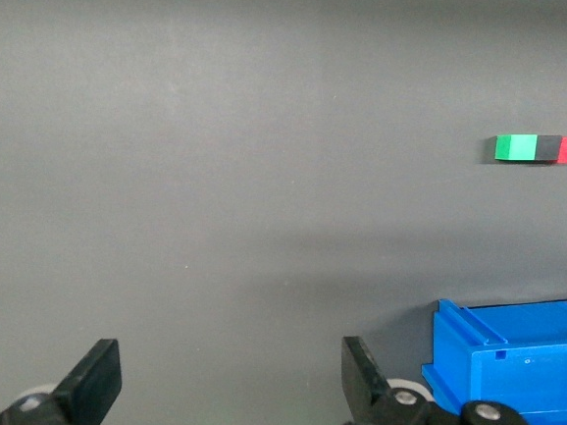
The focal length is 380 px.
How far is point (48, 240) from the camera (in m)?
0.590
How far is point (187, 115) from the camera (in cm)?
55.4
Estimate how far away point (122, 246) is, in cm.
59.3
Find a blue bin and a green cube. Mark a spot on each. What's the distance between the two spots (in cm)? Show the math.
Blue bin: pixel (502, 354), depth ≈ 49.9 cm
Green cube: pixel (513, 146), depth ≈ 55.0 cm
Gap across the image ≈ 28.9 cm
Depth gap = 55.0 - 49.9 = 5.1 cm
Distance = √(gap across the image² + depth gap²) = √(28.9² + 5.1²) = 29.3 cm
